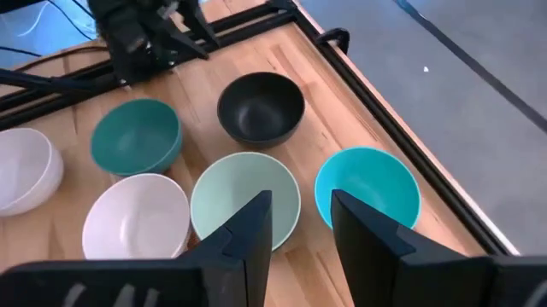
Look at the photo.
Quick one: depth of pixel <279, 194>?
I'd estimate 0.427 metres.
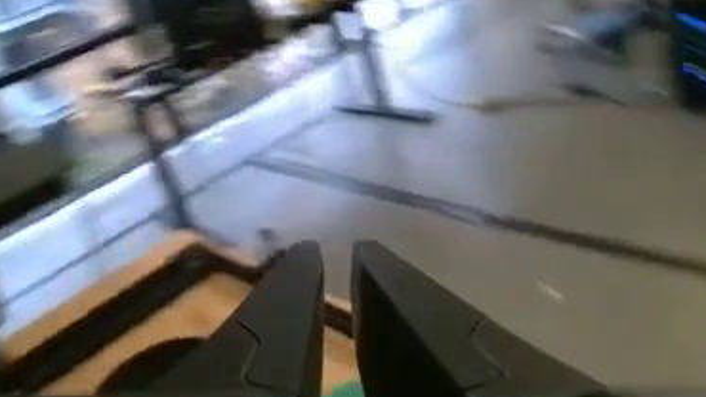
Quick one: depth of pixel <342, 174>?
I'd estimate 3.220 metres.
